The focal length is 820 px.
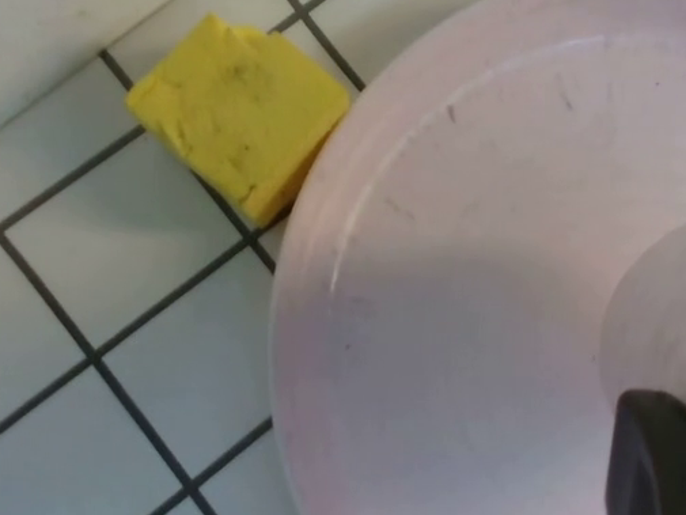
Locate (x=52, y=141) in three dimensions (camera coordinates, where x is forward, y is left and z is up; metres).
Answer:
(0.225, 0.078, 0.031)

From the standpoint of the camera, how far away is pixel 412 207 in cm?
21.4

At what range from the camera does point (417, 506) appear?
0.203 m

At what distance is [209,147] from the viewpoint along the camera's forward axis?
0.643 feet

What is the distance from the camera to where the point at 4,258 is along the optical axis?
21.9cm

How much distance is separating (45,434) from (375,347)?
0.085 metres

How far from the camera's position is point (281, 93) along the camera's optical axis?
7.83 inches

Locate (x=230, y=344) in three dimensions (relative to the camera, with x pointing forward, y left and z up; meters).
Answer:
(0.215, 0.029, -0.022)

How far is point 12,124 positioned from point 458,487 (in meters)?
0.150

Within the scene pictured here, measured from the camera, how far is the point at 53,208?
222 mm

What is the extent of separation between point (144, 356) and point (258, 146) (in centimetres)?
6.3

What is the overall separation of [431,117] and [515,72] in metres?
0.025

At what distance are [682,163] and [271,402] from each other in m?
0.122

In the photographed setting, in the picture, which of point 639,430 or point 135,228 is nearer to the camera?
point 639,430

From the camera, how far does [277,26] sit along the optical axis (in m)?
0.227

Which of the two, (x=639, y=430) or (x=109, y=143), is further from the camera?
(x=109, y=143)

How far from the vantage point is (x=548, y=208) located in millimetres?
213

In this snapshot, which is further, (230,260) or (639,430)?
(230,260)

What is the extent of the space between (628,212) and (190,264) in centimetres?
11.5

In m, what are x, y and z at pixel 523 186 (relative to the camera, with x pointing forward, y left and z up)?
(0.214, -0.047, 0.018)

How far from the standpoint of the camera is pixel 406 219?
0.214m
